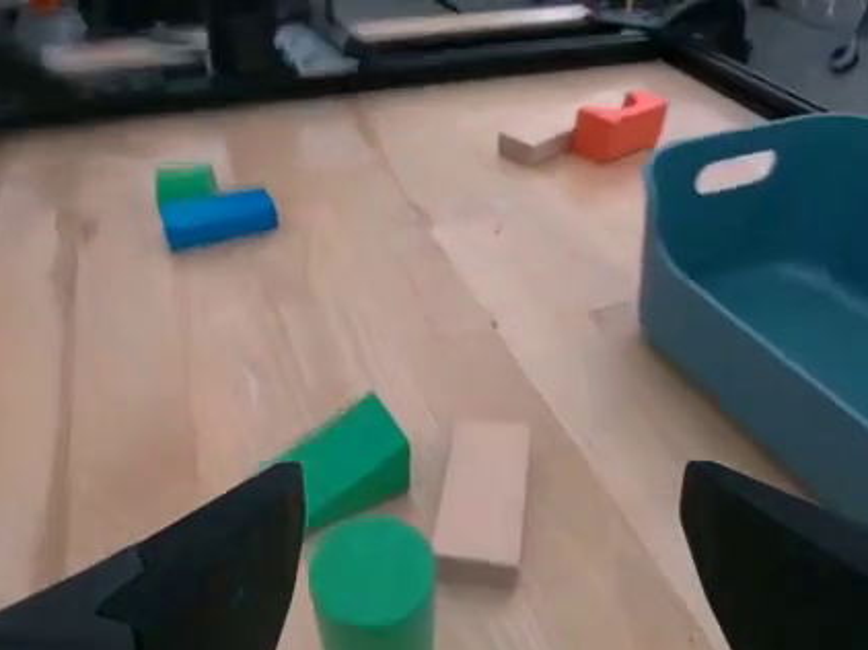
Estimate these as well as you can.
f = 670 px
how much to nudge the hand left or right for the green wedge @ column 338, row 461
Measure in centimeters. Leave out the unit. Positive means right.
-4.1

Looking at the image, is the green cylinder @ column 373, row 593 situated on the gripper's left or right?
left

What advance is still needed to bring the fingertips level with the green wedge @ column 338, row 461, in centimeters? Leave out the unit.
10.8

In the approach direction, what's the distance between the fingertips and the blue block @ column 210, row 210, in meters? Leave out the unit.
0.266

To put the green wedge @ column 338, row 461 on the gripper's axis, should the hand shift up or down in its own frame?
down

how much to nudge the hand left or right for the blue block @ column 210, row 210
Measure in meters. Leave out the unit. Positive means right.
-0.126

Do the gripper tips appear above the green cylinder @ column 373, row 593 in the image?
yes

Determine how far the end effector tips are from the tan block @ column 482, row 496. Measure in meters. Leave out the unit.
0.117

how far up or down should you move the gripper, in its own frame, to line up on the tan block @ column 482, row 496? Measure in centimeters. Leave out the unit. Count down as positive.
6.2

